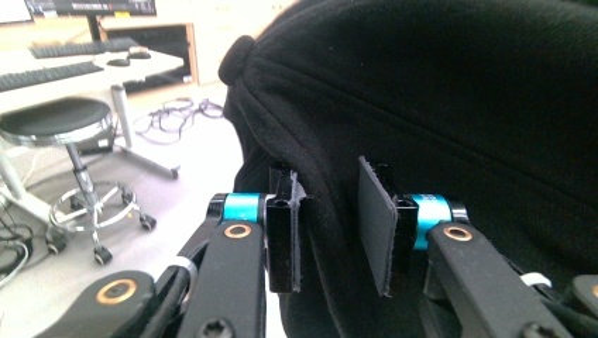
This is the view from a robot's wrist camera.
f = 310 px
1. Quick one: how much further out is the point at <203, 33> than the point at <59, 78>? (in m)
1.44
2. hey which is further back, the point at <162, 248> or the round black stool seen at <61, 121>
point at <162, 248>
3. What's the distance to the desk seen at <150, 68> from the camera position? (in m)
1.32
